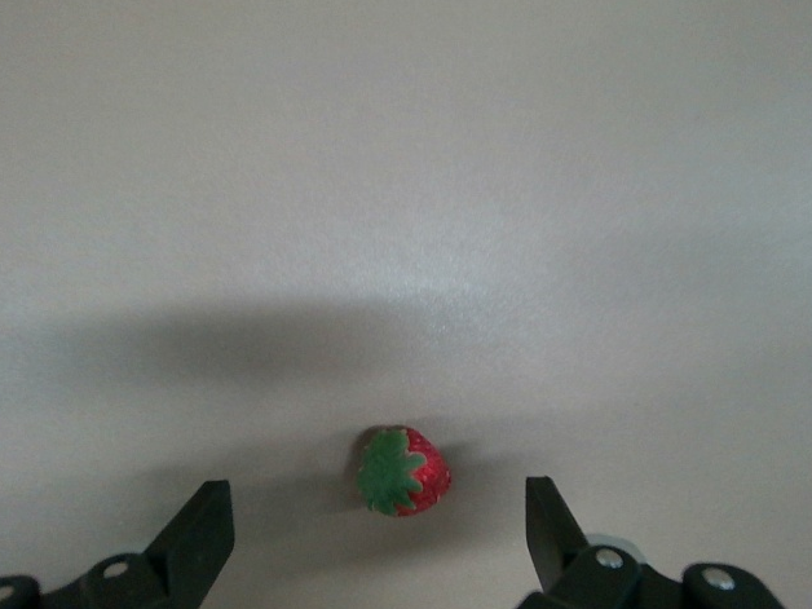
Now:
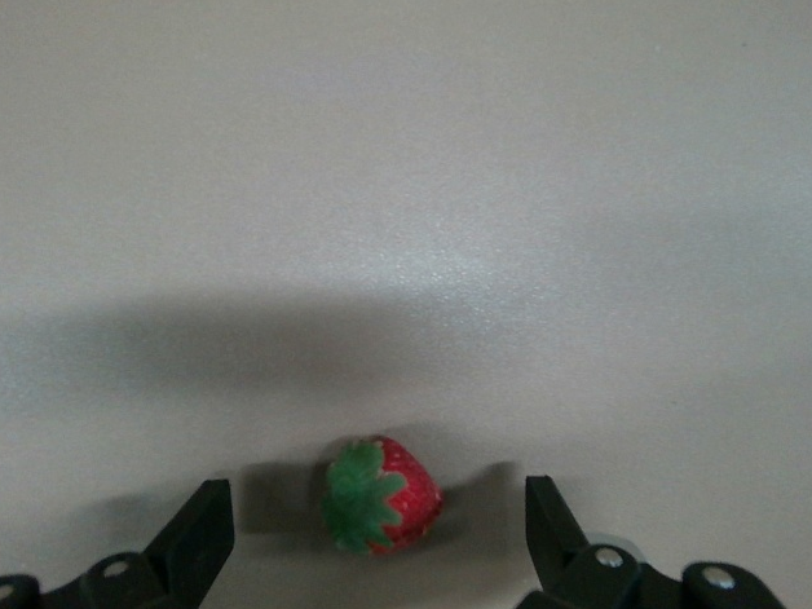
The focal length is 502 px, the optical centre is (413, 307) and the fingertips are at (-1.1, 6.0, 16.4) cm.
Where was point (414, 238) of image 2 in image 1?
[418, 257]
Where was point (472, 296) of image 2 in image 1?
[470, 305]
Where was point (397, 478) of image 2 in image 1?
[418, 457]
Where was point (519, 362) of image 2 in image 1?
[517, 361]
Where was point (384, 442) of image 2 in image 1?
[407, 430]
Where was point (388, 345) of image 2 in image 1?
[395, 348]
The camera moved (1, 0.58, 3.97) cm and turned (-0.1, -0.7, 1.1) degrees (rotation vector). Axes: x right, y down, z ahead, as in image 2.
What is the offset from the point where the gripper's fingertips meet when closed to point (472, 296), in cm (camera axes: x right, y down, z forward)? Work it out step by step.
Match in image 1: (470, 305)
Lens distortion: small
Without the rotation = (470, 305) rotated by (0.1, 0.7, -1.1) degrees = (476, 303)
Shift in y = 303 - 296 = 7 px, too small to triangulate
Depth ≈ 16.4 cm
Right of the camera = (x - centre x) * depth / focal length = (472 - 413) * 16.4 / 502 = 1.9 cm
Down from the camera = (y - centre y) * depth / focal length = (296 - 307) * 16.4 / 502 = -0.4 cm
Offset = (right, down, depth) - fingertips = (1.9, -0.4, 16.4) - (-1.1, 6.0, 16.4) = (3.0, -6.4, 0.0) cm
Between the fingers? no
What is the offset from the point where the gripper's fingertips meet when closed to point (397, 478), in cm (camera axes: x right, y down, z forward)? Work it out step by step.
Match in image 1: (418, 457)
Lens distortion: small
Without the rotation = (418, 457) rotated by (0.1, 0.7, -1.1) degrees = (427, 456)
Shift in x = 427 - 397 = 30 px
Pixels from centre = 427 - 413 = 14 px
Depth = (focal length * move right - pixels from centre * move ahead) / shift = (502 * 1 - 14 * 3.97) / 30 = (502 - 55.58) / 30 = 446.42 / 30 = 14.9 cm
Right of the camera = (x - centre x) * depth / focal length = (397 - 413) * 14.9 / 502 = -0.5 cm
Down from the camera = (y - centre y) * depth / focal length = (478 - 307) * 14.9 / 502 = 5.1 cm
Offset = (right, down, depth) - fingertips = (-0.5, 5.1, 14.9) - (-1.1, 6.0, 16.4) = (0.6, -0.9, -1.5) cm
Between the fingers? maybe
